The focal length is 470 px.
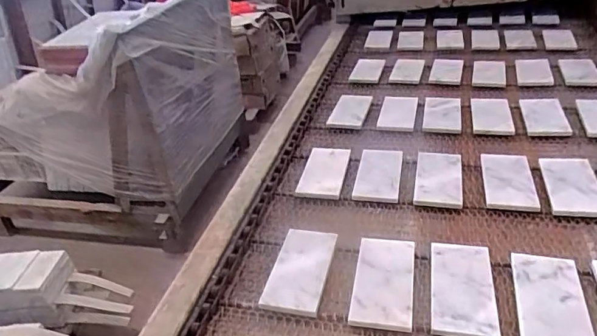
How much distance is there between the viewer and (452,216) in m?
0.773

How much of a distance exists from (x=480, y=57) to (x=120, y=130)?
1183 millimetres

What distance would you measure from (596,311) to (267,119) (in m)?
2.465

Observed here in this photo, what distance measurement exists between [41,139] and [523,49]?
1.847m

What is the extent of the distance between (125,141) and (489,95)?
1175mm

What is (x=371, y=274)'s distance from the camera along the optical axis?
2.144 feet

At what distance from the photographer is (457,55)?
1.419 metres

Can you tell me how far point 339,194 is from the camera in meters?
0.832

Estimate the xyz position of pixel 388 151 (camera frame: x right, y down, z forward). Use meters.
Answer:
(0.180, -0.032, 0.933)

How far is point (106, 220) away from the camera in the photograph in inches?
76.08

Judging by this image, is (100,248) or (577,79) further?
(100,248)

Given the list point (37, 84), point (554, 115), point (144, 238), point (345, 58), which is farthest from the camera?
point (144, 238)

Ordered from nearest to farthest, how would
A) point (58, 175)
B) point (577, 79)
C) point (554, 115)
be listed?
point (554, 115)
point (577, 79)
point (58, 175)

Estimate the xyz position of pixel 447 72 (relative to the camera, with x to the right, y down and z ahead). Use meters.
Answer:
(0.409, -0.260, 1.279)

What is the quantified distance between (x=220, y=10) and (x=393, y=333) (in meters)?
1.807

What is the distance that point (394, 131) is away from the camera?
3.374 feet

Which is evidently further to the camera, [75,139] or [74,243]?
[74,243]

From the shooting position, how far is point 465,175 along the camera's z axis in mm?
878

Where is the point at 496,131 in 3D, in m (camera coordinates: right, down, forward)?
(0.417, -0.077, 0.981)

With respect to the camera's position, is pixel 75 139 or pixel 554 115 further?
pixel 75 139

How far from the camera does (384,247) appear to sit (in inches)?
27.42

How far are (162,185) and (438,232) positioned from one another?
1243 mm

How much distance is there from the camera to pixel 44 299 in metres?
1.334
